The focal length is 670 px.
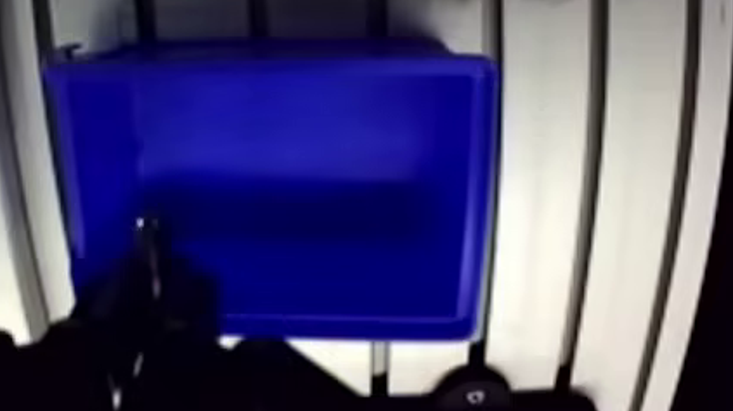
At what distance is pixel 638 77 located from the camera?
285 millimetres

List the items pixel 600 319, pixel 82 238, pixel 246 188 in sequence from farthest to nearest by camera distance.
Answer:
pixel 600 319
pixel 246 188
pixel 82 238

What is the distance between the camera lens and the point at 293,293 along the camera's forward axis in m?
0.259

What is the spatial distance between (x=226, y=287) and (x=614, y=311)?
0.198m

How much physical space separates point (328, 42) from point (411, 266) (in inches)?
3.83

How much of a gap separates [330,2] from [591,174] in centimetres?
14.6

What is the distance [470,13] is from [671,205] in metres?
0.144

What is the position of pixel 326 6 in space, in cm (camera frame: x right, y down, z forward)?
(-1.6, -8.4, 27.1)

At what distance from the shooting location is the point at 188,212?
0.967 ft

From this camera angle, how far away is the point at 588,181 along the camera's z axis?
308 mm

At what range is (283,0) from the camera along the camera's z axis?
0.269m

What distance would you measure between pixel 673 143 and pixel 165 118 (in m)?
0.237

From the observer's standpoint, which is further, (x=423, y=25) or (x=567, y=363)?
(x=567, y=363)

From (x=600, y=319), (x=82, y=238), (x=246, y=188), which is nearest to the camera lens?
(x=82, y=238)

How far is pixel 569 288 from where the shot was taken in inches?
12.60

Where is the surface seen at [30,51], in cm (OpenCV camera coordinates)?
(-15.2, -7.2, 27.0)

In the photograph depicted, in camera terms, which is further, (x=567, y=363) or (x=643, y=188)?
(x=567, y=363)

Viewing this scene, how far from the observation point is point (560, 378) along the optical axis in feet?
1.139

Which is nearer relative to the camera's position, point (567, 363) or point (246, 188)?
point (246, 188)

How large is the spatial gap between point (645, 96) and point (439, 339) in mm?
151

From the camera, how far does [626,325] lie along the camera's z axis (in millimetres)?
329

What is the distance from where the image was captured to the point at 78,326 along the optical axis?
127 mm

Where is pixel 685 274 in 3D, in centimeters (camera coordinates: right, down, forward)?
(17.0, 3.5, 32.1)
